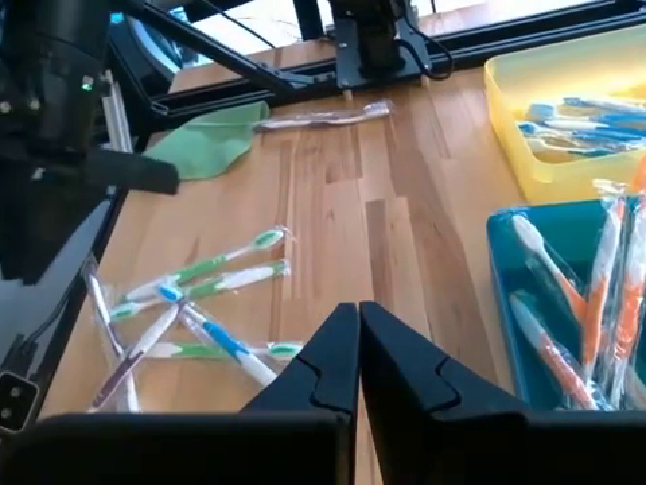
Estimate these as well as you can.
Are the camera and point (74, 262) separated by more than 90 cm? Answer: No
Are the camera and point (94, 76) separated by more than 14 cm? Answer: Yes
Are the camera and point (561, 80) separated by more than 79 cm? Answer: No
